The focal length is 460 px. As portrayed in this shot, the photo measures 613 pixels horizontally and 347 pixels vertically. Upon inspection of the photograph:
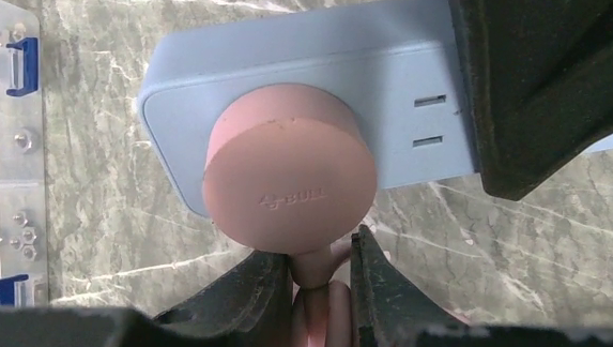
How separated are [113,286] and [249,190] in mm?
195

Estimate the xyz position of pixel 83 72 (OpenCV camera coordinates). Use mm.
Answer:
(-121, -55, 265)

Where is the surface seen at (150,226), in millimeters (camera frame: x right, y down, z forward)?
(-81, 28, 250)

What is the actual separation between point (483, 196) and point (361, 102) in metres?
0.111

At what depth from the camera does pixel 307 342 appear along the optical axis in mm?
126

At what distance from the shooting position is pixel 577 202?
180 millimetres

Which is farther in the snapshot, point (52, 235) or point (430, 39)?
point (52, 235)

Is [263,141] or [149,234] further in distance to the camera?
[149,234]

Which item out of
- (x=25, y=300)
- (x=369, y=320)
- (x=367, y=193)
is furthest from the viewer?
(x=25, y=300)

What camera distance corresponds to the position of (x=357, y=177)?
0.093m

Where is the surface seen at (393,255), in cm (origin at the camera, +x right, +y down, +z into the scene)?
(4.0, 3.7, 20.6)

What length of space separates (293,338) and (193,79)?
6.8cm

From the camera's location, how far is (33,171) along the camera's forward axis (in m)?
0.265

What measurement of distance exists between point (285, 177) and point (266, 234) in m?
0.016

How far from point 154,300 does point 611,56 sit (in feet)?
0.762

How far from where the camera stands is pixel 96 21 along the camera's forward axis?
0.262 meters

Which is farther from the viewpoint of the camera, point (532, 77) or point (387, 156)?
point (387, 156)

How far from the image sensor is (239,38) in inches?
4.14

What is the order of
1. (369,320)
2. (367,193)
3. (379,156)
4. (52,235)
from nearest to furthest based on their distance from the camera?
(369,320) < (367,193) < (379,156) < (52,235)

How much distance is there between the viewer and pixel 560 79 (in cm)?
9.3

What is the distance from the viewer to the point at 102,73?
26.1 centimetres

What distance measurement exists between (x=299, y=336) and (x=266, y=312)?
4.4 cm

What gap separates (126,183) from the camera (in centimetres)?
25.5
